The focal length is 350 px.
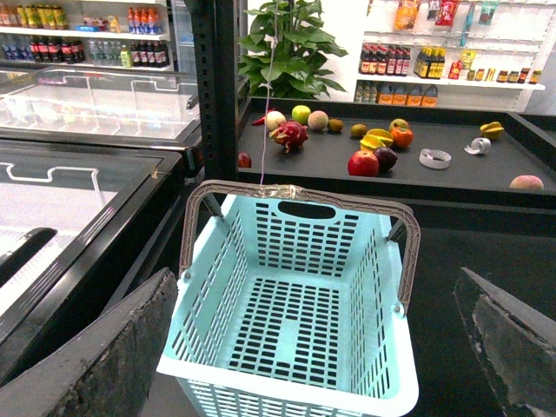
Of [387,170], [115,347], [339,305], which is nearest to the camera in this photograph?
[115,347]

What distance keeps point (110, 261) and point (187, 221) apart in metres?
0.210

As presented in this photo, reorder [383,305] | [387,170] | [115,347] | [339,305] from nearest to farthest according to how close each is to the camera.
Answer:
1. [115,347]
2. [383,305]
3. [339,305]
4. [387,170]

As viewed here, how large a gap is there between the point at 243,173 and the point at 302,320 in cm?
50.2

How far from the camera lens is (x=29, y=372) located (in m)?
0.063

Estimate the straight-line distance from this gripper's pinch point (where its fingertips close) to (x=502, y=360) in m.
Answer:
0.050

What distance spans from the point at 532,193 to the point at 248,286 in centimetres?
82.1

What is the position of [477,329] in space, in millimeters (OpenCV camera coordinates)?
(52, 30, 89)

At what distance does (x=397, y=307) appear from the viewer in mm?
426

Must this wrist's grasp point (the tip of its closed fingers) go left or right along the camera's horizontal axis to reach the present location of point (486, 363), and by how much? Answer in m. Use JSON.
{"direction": "right", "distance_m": 0.042}

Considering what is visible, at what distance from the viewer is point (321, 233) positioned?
2.333 ft

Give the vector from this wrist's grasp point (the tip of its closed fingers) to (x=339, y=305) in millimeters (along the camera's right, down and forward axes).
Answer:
(113, 166, 591)

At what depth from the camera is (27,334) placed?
1.377ft

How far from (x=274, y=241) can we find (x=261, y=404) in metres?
0.400

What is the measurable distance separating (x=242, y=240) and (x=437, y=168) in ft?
2.825

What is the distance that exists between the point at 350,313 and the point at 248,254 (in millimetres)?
250

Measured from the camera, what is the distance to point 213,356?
54.5 cm

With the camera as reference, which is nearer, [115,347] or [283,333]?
[115,347]

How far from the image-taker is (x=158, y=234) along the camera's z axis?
0.754 metres

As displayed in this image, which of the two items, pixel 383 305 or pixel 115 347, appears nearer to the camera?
pixel 115 347

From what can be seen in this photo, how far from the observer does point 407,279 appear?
417 millimetres

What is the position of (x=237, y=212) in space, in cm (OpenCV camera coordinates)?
(-7.9, -0.1, 69.1)

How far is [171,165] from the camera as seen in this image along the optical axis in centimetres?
83.8

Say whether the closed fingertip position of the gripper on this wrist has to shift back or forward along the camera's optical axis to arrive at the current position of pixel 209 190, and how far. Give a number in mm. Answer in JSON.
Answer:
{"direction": "forward", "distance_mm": 355}

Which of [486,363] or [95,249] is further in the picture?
[95,249]

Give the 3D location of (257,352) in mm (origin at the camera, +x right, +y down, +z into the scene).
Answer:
(-35, 243, 603)

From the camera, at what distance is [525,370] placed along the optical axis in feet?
0.245
